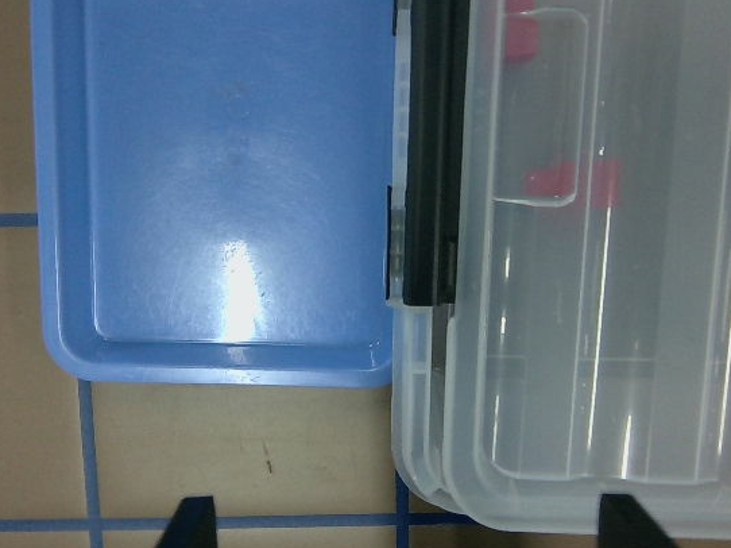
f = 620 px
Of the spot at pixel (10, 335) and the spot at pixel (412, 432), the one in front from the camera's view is the spot at pixel (412, 432).
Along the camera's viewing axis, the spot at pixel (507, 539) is 48.3 centimeters out.
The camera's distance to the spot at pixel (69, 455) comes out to 47.4 centimeters.
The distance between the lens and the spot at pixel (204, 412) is 46.9 centimeters.
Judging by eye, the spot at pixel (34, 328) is 46.1 centimeters from the camera.
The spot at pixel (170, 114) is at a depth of 44.2 centimeters.
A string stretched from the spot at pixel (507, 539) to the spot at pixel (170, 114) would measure 40.6 centimeters.
